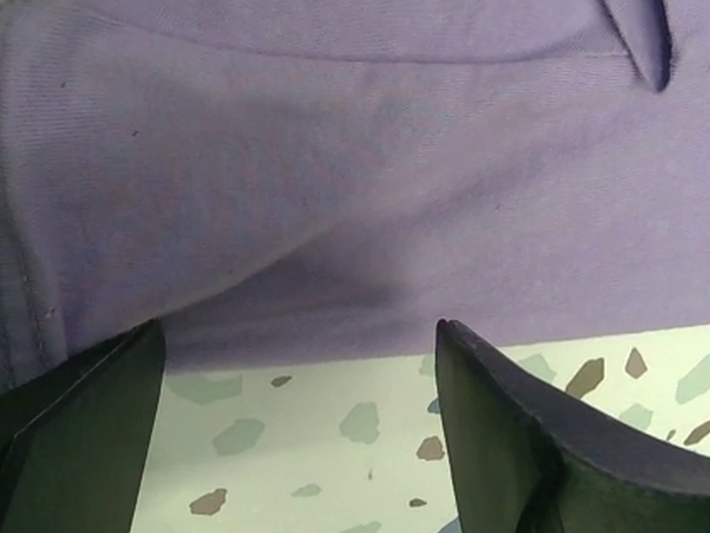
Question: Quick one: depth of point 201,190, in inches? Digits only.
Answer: 5.3

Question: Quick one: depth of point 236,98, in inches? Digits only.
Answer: 5.1

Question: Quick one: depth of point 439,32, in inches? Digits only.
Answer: 5.5

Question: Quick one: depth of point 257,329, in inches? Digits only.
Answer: 6.3

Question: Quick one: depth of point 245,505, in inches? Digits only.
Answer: 7.4

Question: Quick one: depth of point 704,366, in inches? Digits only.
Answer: 8.9

